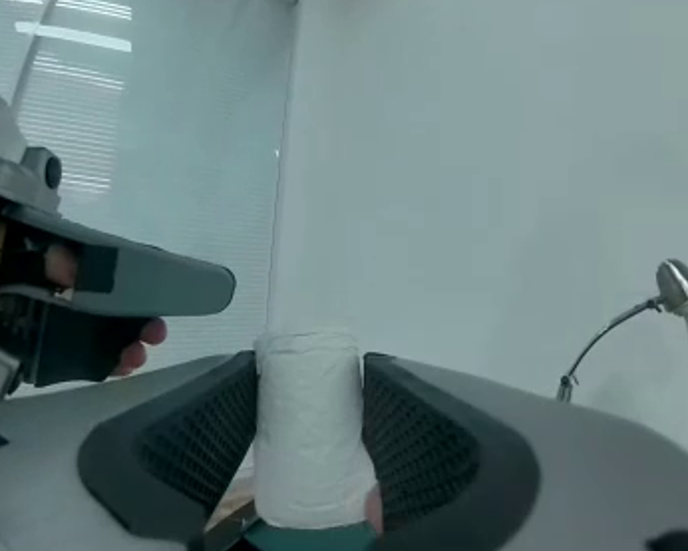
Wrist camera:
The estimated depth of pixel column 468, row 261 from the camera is 85.4 cm.
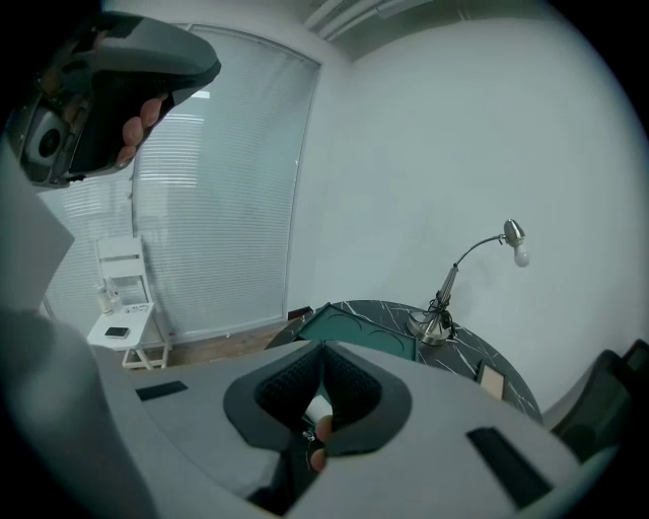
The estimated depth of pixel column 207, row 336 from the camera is 97.0 cm.
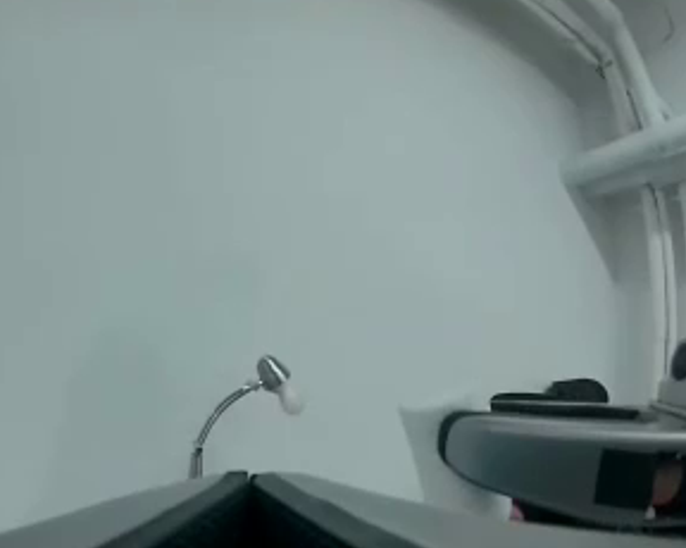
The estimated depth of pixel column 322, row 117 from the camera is 114.2 cm.
